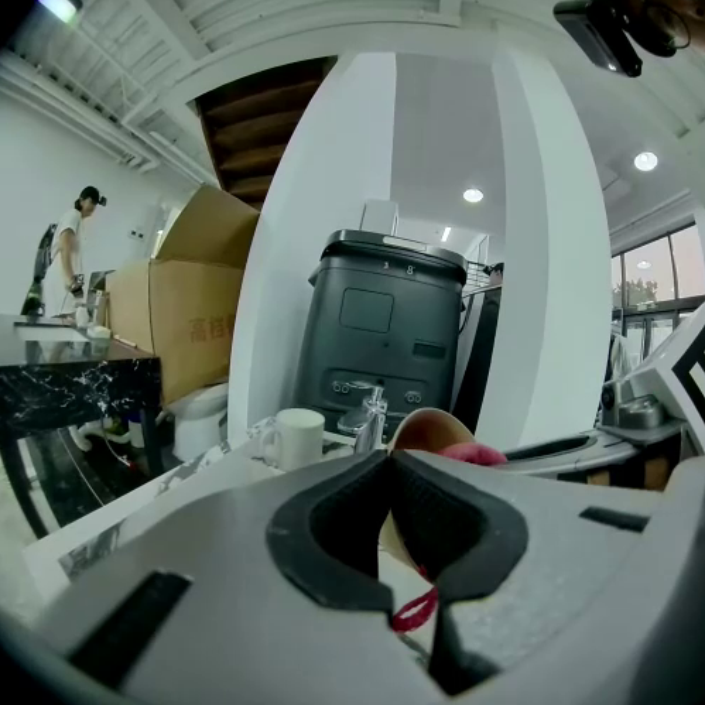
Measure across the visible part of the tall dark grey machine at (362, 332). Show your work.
Real size ≈ 50.8 cm
Edge pixels: (306, 325), (455, 345)
Size in pixels = √((455 - 306)² + (345 - 325)²) = 150 px
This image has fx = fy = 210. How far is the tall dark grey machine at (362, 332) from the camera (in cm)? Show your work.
Depth = focal length × real size / size in pixels = 210 × 50.8 / 150 = 71.1 cm
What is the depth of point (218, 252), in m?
0.628
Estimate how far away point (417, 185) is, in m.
3.280
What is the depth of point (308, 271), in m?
0.950
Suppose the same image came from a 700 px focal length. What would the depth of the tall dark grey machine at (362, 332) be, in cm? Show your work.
Depth = focal length × real size / size in pixels = 700 × 50.8 / 150 = 237.1 cm
